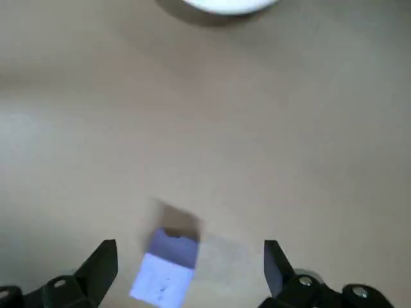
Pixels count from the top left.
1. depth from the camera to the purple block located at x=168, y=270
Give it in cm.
That's 28.6 cm.
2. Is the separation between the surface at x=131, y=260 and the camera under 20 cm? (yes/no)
no
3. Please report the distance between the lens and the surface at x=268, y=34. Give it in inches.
The surface at x=268, y=34 sits about 10.8 in away.
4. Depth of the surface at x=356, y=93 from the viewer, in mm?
Estimated at 281 mm.
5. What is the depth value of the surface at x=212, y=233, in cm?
It's 32.1 cm away.
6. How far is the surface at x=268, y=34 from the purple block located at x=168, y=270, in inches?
~11.4 in
